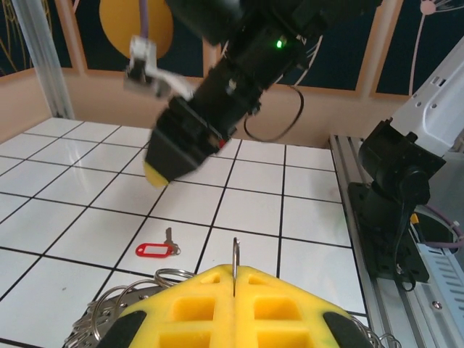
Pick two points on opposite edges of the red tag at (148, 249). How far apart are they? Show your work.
Actual size ≈ 4.9 cm
Opposite edges: (136, 249), (172, 251)
Size in pixels = √((172 − 136)² + (251 − 249)²) = 36 px
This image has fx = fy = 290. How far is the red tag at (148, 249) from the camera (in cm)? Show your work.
Distance = focal length × actual size ÷ size in pixels = 290 × 4.9 ÷ 36 = 39.5 cm
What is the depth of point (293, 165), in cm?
57.0
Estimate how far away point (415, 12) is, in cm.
53.6
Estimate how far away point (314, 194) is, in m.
0.493
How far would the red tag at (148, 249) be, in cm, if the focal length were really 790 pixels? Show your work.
Distance = focal length × actual size ÷ size in pixels = 790 × 4.9 ÷ 36 = 107.5 cm
